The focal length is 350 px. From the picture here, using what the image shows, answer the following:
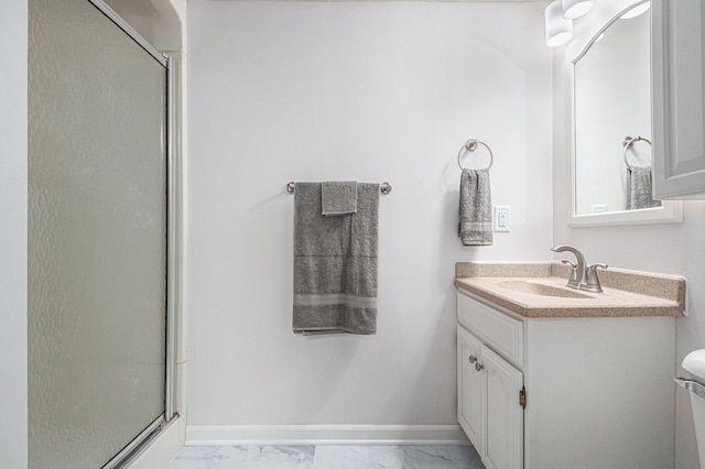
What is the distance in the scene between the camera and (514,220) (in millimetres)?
1771

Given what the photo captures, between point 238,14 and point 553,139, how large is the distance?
1.71m

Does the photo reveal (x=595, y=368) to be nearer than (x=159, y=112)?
Yes

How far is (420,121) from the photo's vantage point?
1.75 meters

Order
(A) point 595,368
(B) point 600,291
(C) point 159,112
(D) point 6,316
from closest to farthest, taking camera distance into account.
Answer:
(D) point 6,316 < (A) point 595,368 < (B) point 600,291 < (C) point 159,112

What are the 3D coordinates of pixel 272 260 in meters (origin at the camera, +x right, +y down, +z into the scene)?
(-0.40, 0.13, 1.75)

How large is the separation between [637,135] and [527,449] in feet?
3.69

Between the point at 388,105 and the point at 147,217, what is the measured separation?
124 centimetres

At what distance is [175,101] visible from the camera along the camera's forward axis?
5.49ft

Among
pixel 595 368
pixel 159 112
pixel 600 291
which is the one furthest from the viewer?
pixel 159 112

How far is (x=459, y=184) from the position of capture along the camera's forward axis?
1.74m

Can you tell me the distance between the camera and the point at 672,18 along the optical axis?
0.86 meters

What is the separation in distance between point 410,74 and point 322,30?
1.62 feet

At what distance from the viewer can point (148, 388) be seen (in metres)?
1.50

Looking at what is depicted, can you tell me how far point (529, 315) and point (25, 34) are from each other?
151 centimetres

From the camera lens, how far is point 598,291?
4.28 ft

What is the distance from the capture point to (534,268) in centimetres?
175

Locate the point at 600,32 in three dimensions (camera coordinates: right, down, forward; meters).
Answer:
(1.01, -0.83, 1.42)

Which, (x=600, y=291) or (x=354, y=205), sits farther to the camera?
(x=354, y=205)

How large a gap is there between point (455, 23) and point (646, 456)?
190 cm

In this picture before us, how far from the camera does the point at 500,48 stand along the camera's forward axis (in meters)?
1.76

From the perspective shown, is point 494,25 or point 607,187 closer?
point 607,187

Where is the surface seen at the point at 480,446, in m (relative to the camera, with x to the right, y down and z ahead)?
(0.51, 0.85, 1.39)
